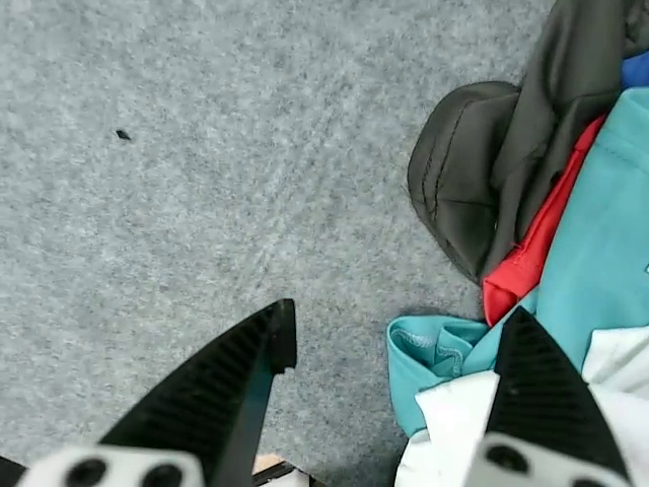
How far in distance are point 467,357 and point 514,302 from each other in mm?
35

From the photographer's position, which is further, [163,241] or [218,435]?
[163,241]

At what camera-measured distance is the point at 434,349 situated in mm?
240

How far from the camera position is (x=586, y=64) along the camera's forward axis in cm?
18.2

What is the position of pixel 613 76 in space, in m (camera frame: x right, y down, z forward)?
(0.119, -0.064, 0.182)

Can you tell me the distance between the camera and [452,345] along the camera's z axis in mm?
234

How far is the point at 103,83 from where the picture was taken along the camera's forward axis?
204 mm

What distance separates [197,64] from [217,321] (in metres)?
0.129

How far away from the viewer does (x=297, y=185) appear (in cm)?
22.1

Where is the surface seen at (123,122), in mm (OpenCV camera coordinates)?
(-86, -52, 210)

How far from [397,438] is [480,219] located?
14.2 centimetres

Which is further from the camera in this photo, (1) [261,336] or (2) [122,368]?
(2) [122,368]

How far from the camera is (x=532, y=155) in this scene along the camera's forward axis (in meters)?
0.197

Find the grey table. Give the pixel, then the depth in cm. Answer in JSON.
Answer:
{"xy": [152, 203], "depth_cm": 22.4}

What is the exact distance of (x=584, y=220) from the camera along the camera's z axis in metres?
0.190

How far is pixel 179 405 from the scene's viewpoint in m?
0.089

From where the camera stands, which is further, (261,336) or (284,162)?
(284,162)

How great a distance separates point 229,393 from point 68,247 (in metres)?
0.176
